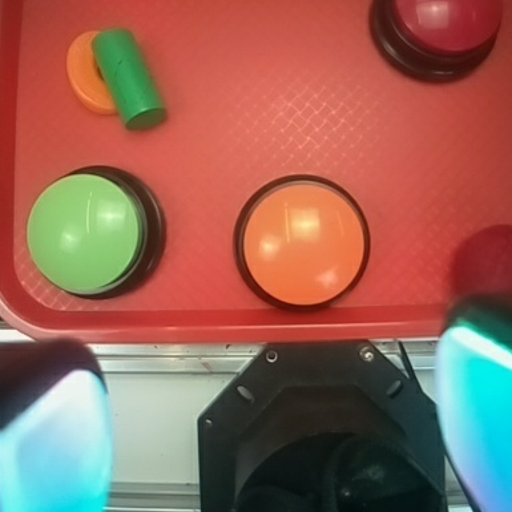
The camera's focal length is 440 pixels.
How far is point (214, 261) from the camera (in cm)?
28.3
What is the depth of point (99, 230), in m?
0.250
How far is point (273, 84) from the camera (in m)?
0.292
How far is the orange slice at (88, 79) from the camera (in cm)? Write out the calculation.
Physical size ≈ 5.2 cm
Edges: (79, 37), (95, 112)
Apparent size = √((95 − 79)² + (112 − 37)²) = 77 px
Distance = focal length × physical size ÷ apparent size = 440 × 5.2 ÷ 77 = 29.7 cm
